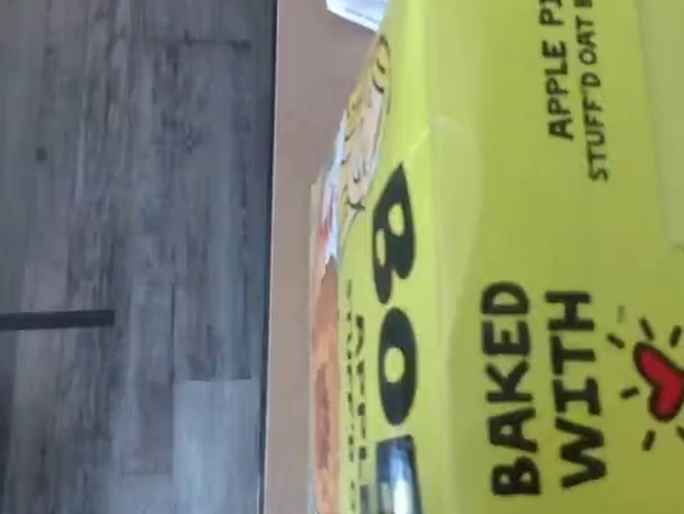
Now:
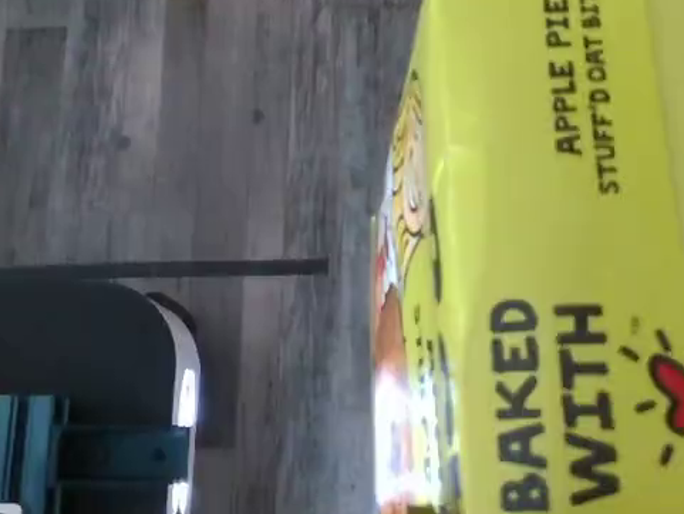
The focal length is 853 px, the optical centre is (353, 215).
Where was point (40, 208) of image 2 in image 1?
out of view
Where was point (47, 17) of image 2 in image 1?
out of view
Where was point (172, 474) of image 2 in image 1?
out of view
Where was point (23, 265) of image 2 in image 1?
out of view
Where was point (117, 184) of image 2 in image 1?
out of view
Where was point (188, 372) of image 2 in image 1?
out of view
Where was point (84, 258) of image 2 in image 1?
out of view
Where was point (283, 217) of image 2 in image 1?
[66, 264]
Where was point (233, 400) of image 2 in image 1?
[1, 469]
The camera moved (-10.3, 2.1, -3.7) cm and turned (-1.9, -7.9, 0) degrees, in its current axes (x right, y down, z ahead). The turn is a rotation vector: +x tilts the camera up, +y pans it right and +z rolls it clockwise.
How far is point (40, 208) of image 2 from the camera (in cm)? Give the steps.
In image 1: out of view, so can't triangulate
Depth by eye: about 107.3 cm
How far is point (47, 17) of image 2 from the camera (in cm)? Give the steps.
In image 1: out of view, so can't triangulate
Depth by eye: about 114.4 cm
